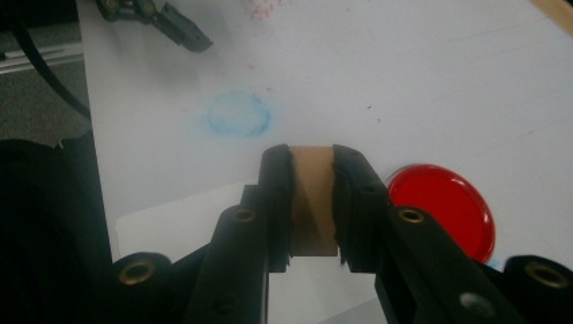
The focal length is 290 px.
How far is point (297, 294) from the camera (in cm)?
17.7
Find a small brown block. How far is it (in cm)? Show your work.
Pixel: (312, 242)
Edges: (312, 147), (314, 255)
Span in the image = √((314 − 312)² + (255 − 147)²) = 108 px
Real span ≈ 3.6 cm
Depth = focal length × real span / span in the image = 290 × 3.6 / 108 = 9.7 cm
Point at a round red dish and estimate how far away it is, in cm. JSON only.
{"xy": [426, 186], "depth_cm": 20.7}
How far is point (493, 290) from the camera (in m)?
0.05
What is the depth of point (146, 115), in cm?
22.5
